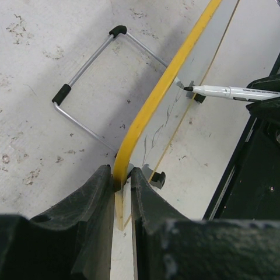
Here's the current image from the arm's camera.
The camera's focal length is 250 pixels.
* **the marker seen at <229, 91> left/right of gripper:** right
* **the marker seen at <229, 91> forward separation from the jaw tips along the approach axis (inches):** 2.9
